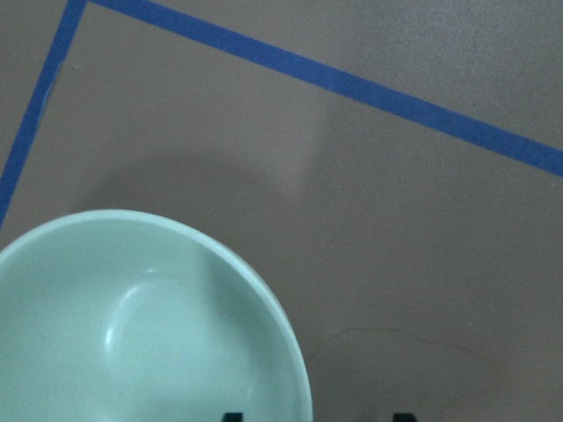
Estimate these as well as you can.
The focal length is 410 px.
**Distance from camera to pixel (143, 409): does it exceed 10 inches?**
No

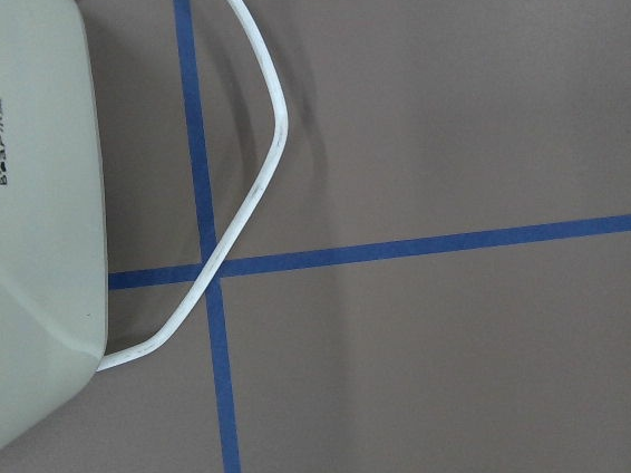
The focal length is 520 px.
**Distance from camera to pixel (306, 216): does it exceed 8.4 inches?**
Yes

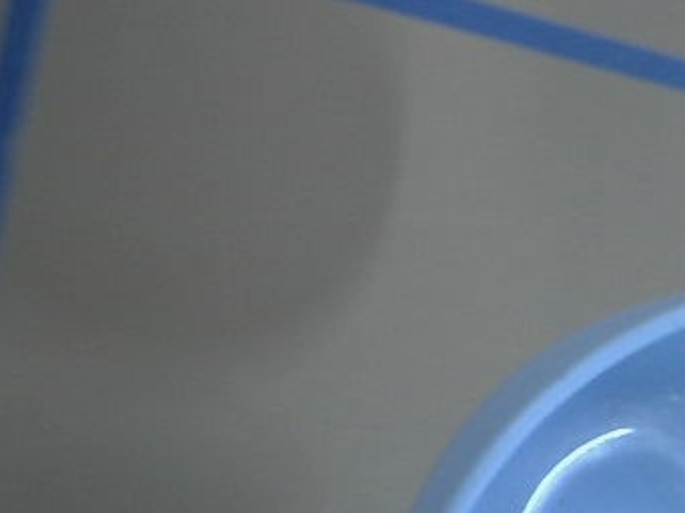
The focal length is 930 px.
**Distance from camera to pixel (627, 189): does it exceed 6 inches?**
Yes

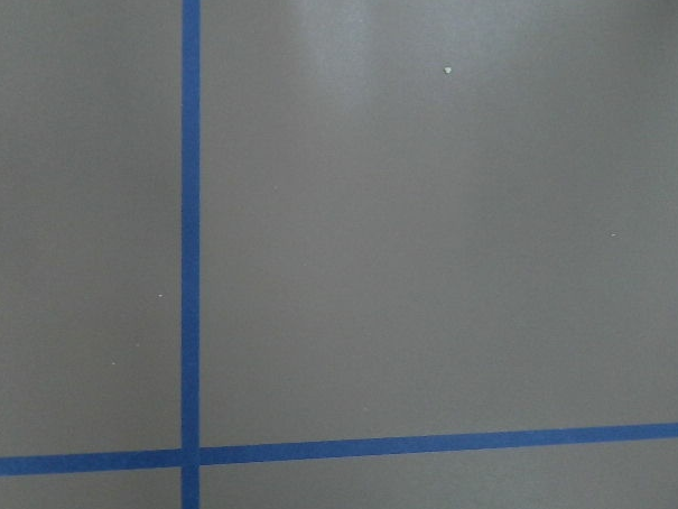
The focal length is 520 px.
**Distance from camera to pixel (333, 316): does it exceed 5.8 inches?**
Yes

